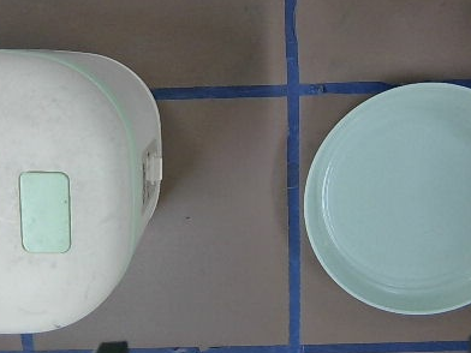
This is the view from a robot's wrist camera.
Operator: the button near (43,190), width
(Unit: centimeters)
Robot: 2.6 centimeters.
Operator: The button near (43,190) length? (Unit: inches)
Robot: 1.8 inches.
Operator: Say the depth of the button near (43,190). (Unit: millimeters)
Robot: 294 millimeters.
